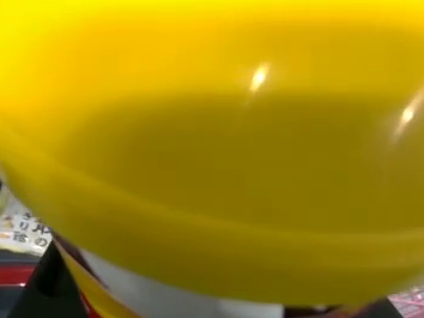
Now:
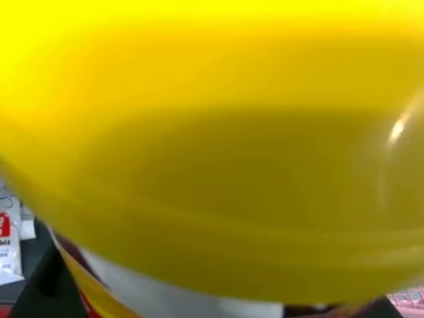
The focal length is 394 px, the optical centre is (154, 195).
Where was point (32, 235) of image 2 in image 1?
out of view
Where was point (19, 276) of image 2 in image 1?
out of view
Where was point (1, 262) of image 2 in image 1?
out of view
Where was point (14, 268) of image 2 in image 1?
out of view
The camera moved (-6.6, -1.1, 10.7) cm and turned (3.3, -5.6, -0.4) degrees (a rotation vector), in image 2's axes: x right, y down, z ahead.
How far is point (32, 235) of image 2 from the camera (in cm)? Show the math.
Match in image 1: out of view, so can't triangulate
Depth ≈ 65.6 cm
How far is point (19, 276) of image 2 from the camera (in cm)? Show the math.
Match in image 1: out of view, so can't triangulate
Depth ≈ 61.5 cm
